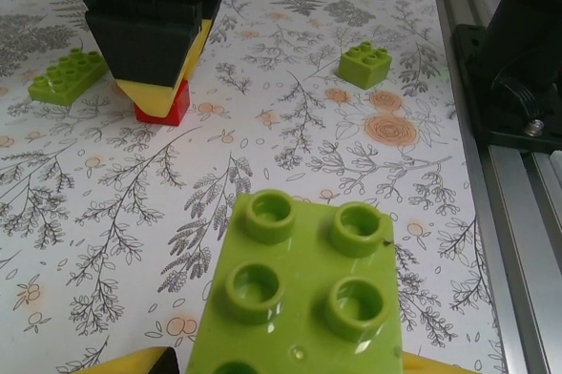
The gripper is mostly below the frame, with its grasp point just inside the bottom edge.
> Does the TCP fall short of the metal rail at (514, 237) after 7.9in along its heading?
no
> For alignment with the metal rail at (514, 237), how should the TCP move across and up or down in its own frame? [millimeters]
Move the gripper 145mm right and 26mm down.
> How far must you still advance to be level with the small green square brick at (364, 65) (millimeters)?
Roughly 258mm.
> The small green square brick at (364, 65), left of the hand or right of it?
right
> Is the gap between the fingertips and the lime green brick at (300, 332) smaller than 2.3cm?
no
